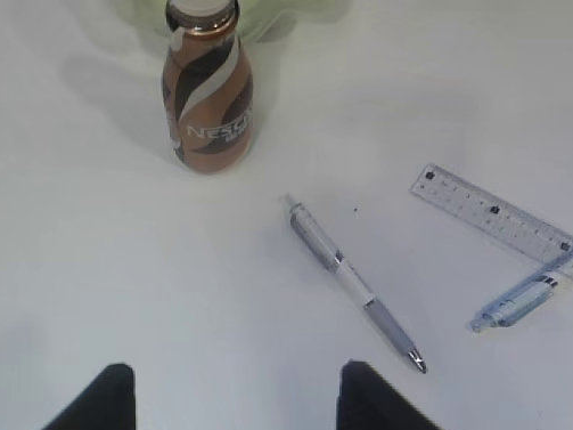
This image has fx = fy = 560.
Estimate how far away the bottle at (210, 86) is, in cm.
33.0
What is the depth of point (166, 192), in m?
0.404
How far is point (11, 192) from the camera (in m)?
0.404
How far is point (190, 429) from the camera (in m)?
0.353
